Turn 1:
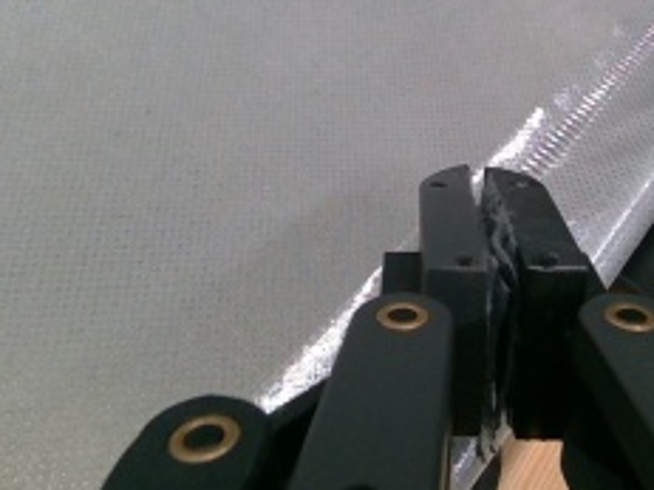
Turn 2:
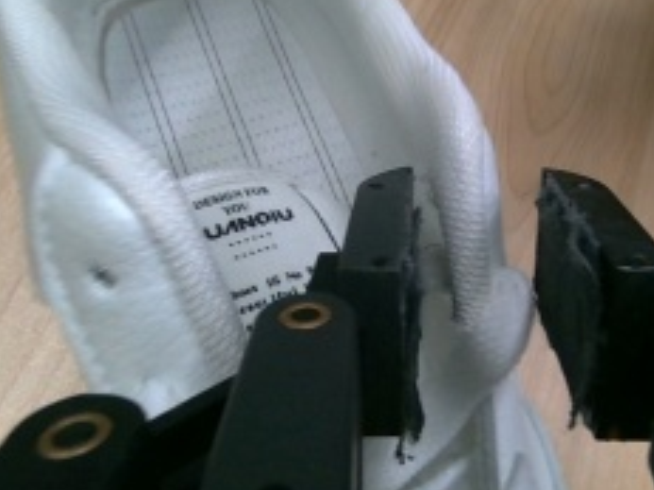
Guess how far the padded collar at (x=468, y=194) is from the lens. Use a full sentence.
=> The padded collar at (x=468, y=194) has a depth from the camera of 4.1 inches.
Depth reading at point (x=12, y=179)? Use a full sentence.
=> Point (x=12, y=179) sits 7.1 inches from the camera.
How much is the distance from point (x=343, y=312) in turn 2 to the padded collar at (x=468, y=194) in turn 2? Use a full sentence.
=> Between point (x=343, y=312) in turn 2 and the padded collar at (x=468, y=194) in turn 2, the distance is 1.6 inches.
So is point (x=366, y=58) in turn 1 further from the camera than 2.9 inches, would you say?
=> yes
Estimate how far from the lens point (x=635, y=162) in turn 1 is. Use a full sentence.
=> Point (x=635, y=162) in turn 1 lies at roughly 4.3 inches from the camera.
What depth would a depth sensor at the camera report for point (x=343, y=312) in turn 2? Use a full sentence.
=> From where the picture was taken, point (x=343, y=312) in turn 2 is about 3.0 inches away.
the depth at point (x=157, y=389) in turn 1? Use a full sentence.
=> The estimated depth of point (x=157, y=389) in turn 1 from the camera is 4.1 inches.
